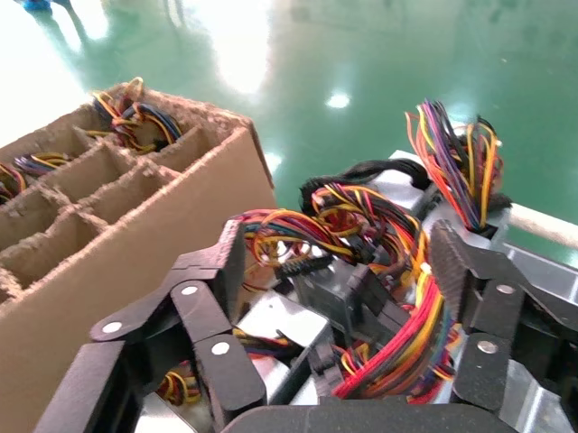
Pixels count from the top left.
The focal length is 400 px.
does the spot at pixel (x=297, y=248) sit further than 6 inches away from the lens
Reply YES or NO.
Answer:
YES.
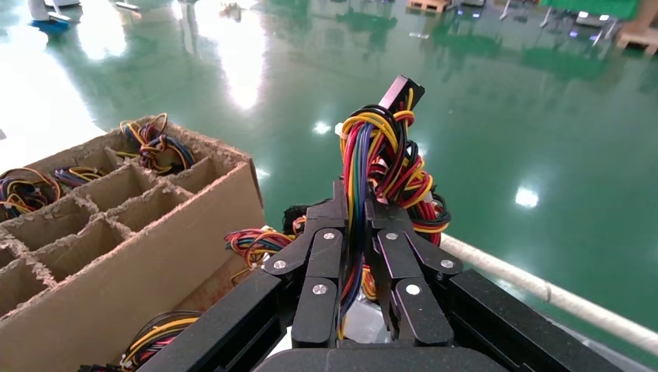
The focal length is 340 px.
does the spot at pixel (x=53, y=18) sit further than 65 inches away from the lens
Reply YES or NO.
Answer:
YES.
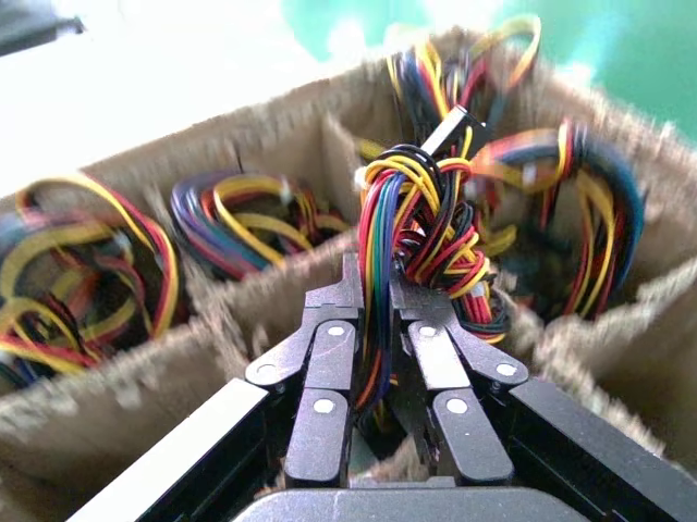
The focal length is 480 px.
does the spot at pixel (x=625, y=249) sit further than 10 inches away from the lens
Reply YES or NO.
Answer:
NO.
